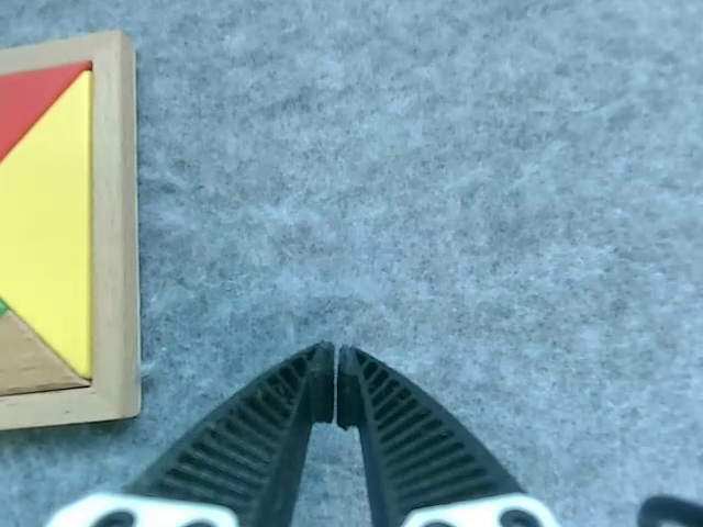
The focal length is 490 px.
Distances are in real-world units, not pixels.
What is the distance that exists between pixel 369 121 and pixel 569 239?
2.67 inches

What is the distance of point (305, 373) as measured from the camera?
0.373ft

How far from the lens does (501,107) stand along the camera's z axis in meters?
0.148

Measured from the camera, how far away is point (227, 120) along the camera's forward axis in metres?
0.155

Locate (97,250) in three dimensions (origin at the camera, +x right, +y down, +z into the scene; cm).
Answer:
(-7.6, -0.4, 14.1)

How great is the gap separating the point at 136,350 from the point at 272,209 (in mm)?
56

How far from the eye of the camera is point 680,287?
0.134m

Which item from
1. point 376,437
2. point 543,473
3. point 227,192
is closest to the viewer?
point 376,437

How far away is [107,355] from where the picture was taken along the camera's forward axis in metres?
0.136

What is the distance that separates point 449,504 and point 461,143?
101 millimetres

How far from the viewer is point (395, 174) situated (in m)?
0.147

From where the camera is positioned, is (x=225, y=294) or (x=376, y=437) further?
(x=225, y=294)

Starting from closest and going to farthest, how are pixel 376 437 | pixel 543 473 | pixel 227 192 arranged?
pixel 376 437 → pixel 543 473 → pixel 227 192

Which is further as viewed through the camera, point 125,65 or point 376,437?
point 125,65

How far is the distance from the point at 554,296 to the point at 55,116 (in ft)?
0.509

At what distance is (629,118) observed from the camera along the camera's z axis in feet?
0.470

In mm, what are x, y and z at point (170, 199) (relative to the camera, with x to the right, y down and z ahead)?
(-59, -20, 152)

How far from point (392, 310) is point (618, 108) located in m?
0.088

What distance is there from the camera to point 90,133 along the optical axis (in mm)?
148

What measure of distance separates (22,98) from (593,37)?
0.572 feet

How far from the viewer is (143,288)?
147 millimetres

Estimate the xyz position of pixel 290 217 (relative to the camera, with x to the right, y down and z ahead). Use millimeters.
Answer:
(-22, -14, 147)
